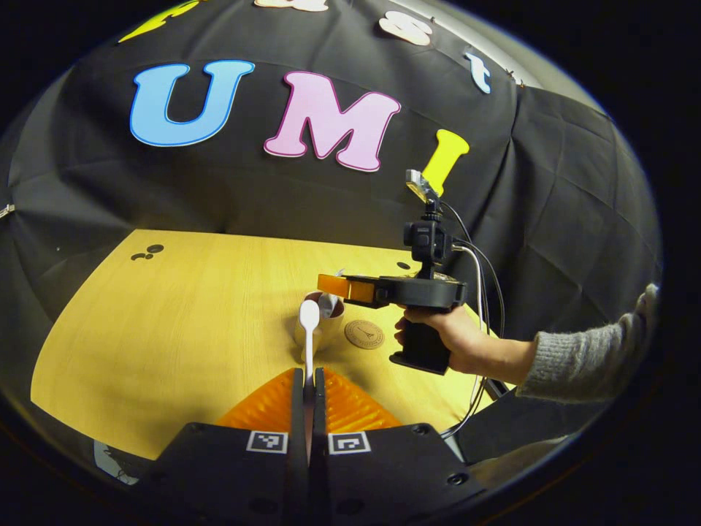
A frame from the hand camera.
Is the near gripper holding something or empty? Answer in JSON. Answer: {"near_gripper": "holding something"}
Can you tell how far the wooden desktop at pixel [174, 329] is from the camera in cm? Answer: 32.1 centimetres.
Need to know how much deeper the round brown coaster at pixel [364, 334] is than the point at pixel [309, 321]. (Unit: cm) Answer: 33.0 centimetres.
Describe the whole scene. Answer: A fisheye view shows a light wooden table with a cup and a round brown coaster, in front of black fabric decorated with large colourful letters. In the foreground, a gripper with orange fingers holds a white, spoon-like utensil. On the right, a hand in a grey knitted sleeve holds a second black and orange gripper with cables attached.
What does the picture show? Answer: A gripper holds a white spoon-like utensil over a wooden table while a person's hand holds another gripper device beside a cup.
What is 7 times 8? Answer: Fifty-six
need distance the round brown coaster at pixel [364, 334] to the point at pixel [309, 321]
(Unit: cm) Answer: 35.9 centimetres.
